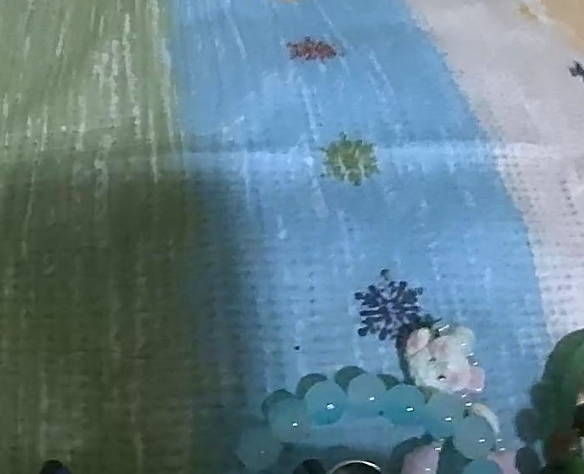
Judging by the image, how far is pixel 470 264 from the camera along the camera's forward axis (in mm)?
164

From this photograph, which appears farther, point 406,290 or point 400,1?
point 400,1

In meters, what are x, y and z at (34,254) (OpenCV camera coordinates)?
(-0.077, 0.003, 0.143)

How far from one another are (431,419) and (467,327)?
34 mm

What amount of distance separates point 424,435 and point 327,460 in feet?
0.096

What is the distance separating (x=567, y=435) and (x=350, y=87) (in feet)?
0.473

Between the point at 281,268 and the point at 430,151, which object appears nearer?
the point at 281,268

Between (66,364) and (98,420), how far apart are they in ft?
0.061

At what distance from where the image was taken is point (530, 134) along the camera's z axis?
0.666ft

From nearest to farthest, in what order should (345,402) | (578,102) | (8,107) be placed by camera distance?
(345,402) < (8,107) < (578,102)

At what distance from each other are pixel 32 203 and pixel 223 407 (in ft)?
0.296

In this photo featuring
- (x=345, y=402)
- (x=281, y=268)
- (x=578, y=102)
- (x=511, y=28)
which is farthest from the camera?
(x=511, y=28)

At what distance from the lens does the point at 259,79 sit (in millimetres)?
196

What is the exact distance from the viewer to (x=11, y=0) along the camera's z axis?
0.699 feet

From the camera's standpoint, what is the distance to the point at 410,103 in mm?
200

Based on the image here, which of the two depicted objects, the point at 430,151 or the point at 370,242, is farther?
the point at 430,151

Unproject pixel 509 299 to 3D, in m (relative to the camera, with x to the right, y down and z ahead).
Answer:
(0.072, 0.017, 0.160)

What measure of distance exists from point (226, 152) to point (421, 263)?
7.3cm

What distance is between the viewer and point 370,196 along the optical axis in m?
0.173

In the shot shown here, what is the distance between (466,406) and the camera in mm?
135

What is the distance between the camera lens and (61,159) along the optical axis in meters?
0.164

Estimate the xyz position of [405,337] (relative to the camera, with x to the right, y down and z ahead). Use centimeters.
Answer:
(3.4, 2.8, 14.8)

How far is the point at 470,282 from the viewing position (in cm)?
16.1
